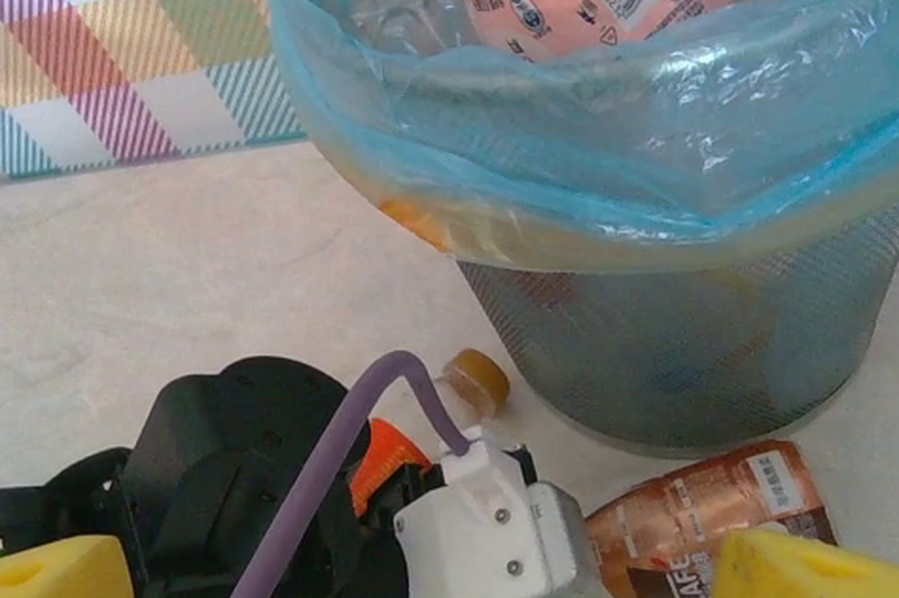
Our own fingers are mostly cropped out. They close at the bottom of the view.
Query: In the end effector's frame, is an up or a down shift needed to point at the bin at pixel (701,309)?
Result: down
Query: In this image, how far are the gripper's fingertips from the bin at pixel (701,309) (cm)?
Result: 22.3
